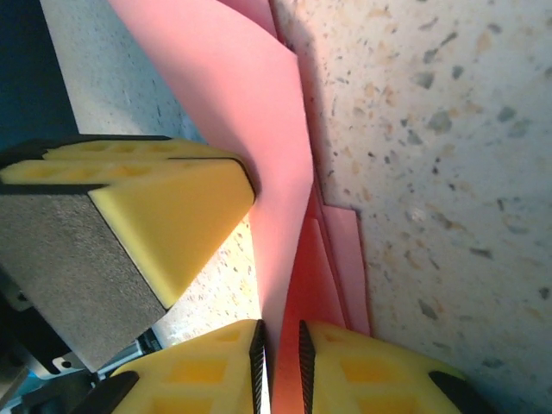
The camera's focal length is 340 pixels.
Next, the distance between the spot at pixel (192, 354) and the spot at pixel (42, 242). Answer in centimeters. 4.3 cm
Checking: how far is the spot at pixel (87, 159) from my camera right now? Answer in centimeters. 9.7 cm
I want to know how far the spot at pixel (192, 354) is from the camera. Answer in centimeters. 7.0 cm
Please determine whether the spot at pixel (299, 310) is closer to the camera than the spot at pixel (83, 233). Nope
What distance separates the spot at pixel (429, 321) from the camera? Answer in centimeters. 6.5 cm
